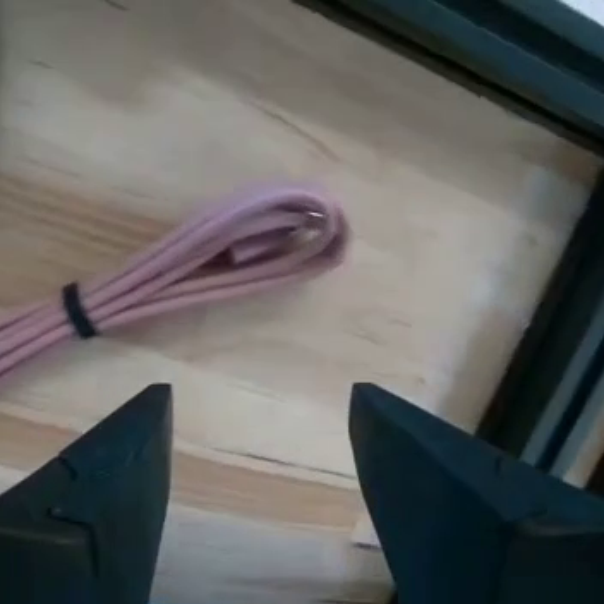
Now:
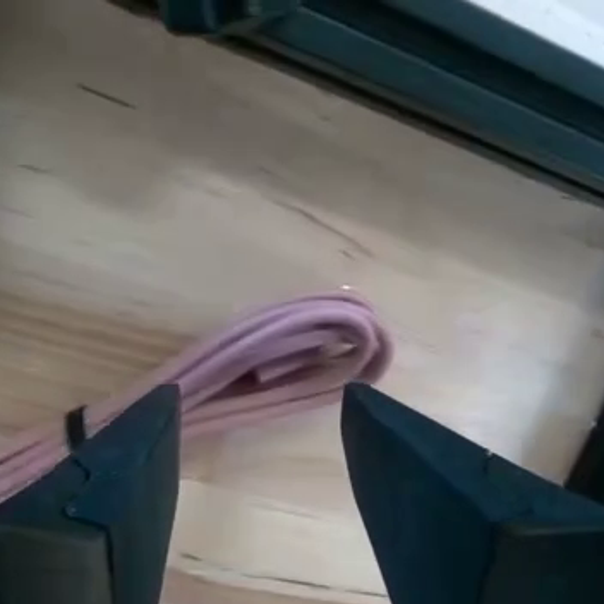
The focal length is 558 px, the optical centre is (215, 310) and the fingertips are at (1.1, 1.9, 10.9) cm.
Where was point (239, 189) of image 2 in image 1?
[220, 92]
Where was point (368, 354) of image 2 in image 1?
[329, 237]
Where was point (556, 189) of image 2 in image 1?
[499, 106]
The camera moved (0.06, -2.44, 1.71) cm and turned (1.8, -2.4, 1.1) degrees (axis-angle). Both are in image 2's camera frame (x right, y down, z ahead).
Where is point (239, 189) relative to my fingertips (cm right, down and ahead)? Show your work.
Same point in image 1: (220, 92)
Lens distortion: small
With the camera's turn undone = (220, 92) rotated by (-1.8, 2.4, -1.1) degrees = (239, 111)
Shift in y = 111 - 189 = -78 px
Pixels from centre = 111 - 310 = -199 px
Depth = (focal length × move down - pixels from centre × move ahead) / shift = (558 × (-2.44) - (-199) × 1.71) / (-78) = (-1361.52 - (-340.29)) / (-78) = -1021.23 / (-78) = 13.1 cm
Right of the camera = (x - centre x) × depth / focal length = (239 - 215) × 13.1 / 558 = 0.6 cm
Down from the camera = (y - centre y) × depth / focal length = (189 - 310) × 13.1 / 558 = -2.8 cm
From the fingertips = (right, down, depth) - fingertips = (0.6, -2.8, 13.1) - (1.1, 1.9, 10.9) = (-0.5, -4.7, 2.2) cm
Between the fingers? no
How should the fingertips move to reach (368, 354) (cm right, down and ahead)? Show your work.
Same point in image 1: (329, 237)
Lens distortion: small
With the camera's turn undone = (329, 237) rotated by (-1.8, 2.4, -1.1) degrees = (352, 252)
Shift in y = 252 - 354 = -102 px
Pixels from centre = 252 - 310 = -58 px
Depth = (focal length × move down - pixels from centre × move ahead) / shift = (558 × (-2.44) - (-58) × 1.71) / (-102) = (-1361.52 - (-99.18)) / (-102) = -1262.34 / (-102) = 12.4 cm
Right of the camera = (x - centre x) × depth / focal length = (368 - 215) × 12.4 / 558 = 3.4 cm
Down from the camera = (y - centre y) × depth / focal length = (354 - 310) × 12.4 / 558 = 1.0 cm
From the fingertips = (right, down, depth) - fingertips = (3.4, 1.0, 12.4) - (1.1, 1.9, 10.9) = (2.3, -0.9, 1.5) cm
Between the fingers? no
